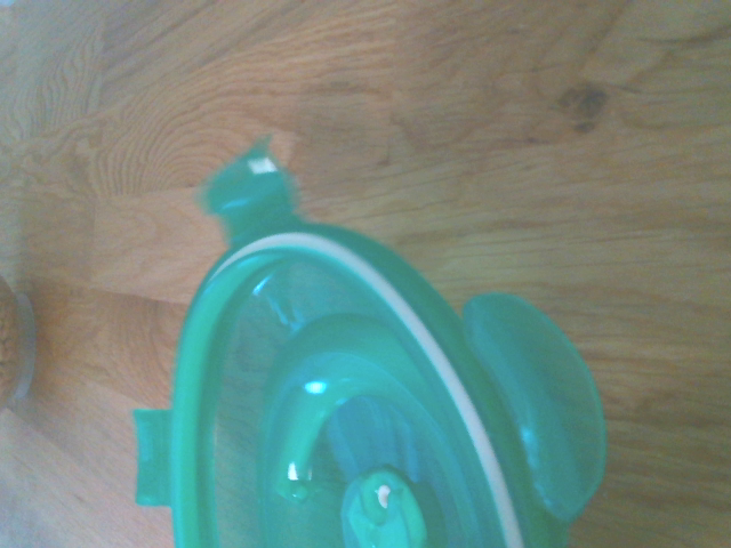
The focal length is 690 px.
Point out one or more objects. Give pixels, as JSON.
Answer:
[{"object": "lid", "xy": [343, 401]}]

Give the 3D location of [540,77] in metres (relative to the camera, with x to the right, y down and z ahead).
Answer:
(0.039, -0.043, 0.158)

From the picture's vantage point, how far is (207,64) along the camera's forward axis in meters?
0.29

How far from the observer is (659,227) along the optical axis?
13.7 centimetres

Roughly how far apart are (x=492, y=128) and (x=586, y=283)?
45 mm

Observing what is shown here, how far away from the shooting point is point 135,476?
0.33m

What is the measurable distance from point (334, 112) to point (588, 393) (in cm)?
11.8

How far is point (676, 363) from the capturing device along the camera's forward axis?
0.440ft

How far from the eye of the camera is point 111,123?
36.9 centimetres

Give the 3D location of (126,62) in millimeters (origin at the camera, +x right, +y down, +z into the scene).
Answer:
(-123, -105, 356)

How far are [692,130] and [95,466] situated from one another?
0.34m

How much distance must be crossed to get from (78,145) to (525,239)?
329 millimetres

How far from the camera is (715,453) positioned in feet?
0.42

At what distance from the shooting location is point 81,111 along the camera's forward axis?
1.335 ft

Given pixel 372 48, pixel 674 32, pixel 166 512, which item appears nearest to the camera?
pixel 674 32

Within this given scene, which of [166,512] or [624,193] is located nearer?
[624,193]

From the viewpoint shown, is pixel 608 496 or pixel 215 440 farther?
pixel 215 440

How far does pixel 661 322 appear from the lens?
13.6 cm
